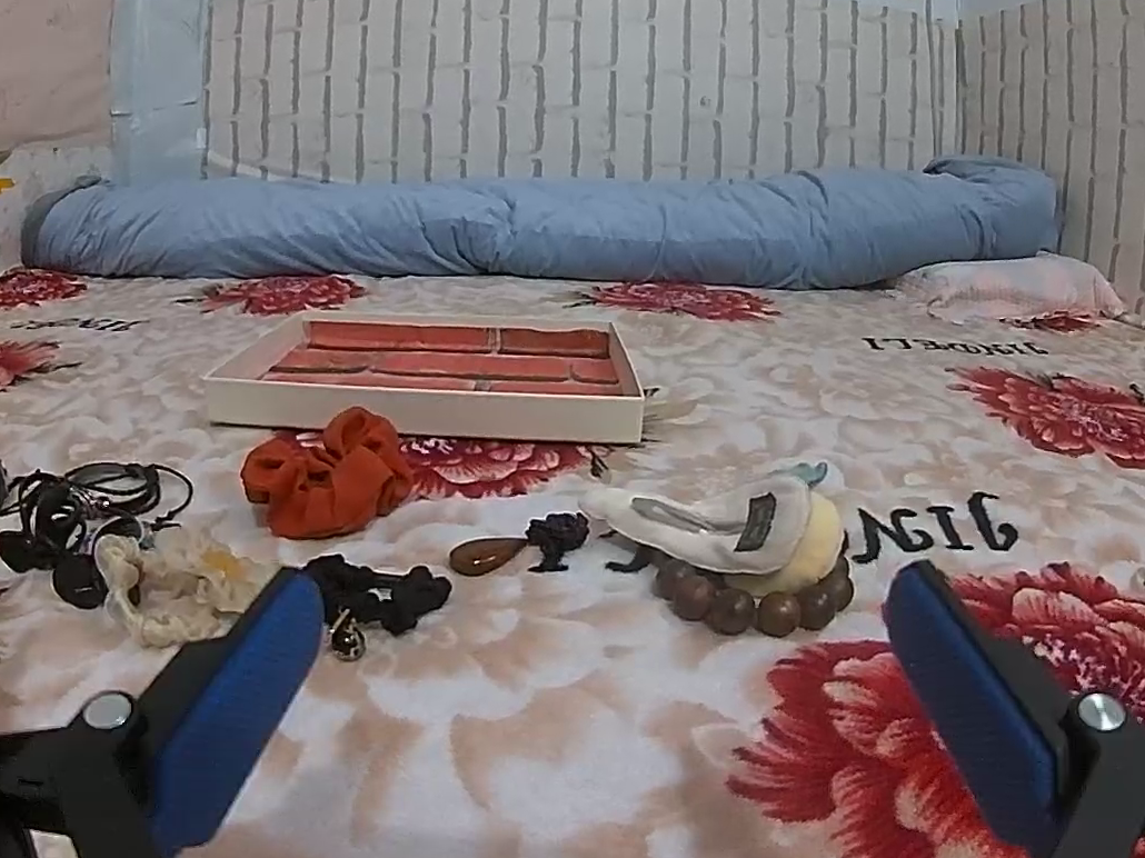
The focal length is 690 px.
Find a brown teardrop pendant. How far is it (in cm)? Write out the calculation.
Position in the image: (478, 557)
Edge pixels: (448, 562), (521, 551)
Size in pixels = √((521 - 448)² + (562 - 551)²) = 74 px
Physical size ≈ 3.7 cm
Distance = focal length × physical size / size in pixels = 690 × 3.7 / 74 = 34.5 cm
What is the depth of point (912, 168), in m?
1.509
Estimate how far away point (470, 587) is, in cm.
30.4
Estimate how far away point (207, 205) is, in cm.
106.9
